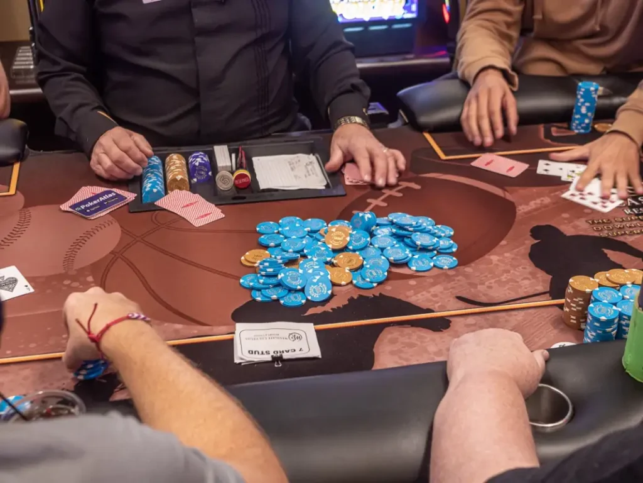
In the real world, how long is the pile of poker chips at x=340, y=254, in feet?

approximately 0.9 feet

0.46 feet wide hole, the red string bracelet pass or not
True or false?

true

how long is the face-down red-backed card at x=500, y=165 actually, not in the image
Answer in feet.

approximately 0.3 feet

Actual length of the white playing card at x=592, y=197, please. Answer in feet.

approximately 0.3 feet

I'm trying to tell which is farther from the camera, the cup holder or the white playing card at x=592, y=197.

the white playing card

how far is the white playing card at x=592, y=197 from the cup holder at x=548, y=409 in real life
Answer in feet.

approximately 1.6 feet

